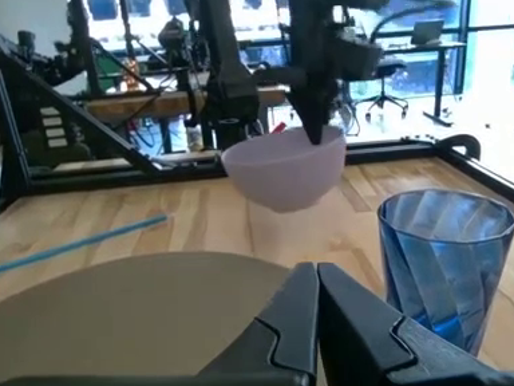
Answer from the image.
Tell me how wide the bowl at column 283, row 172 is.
0.128 m
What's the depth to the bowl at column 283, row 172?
0.465 m
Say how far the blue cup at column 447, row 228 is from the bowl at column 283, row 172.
0.199 m
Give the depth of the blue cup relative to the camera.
0.315 m
